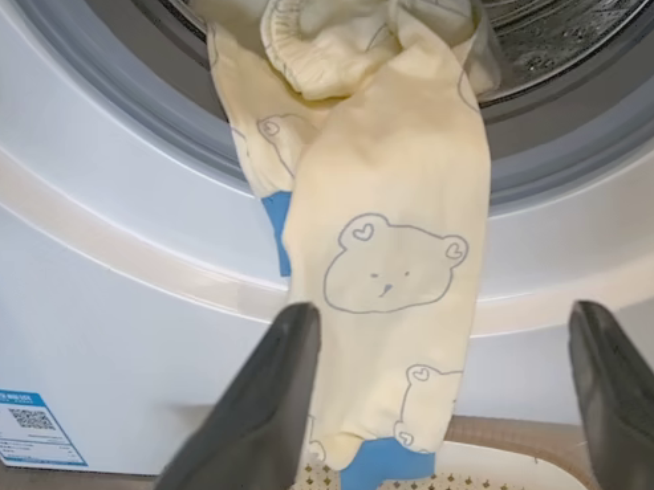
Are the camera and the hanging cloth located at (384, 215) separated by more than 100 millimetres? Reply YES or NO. YES
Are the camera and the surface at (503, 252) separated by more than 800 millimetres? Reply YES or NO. NO
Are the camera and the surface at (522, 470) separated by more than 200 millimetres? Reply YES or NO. YES
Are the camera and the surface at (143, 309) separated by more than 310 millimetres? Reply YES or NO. YES
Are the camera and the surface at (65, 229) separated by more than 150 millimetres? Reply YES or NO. YES
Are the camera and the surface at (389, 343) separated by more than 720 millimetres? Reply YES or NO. NO
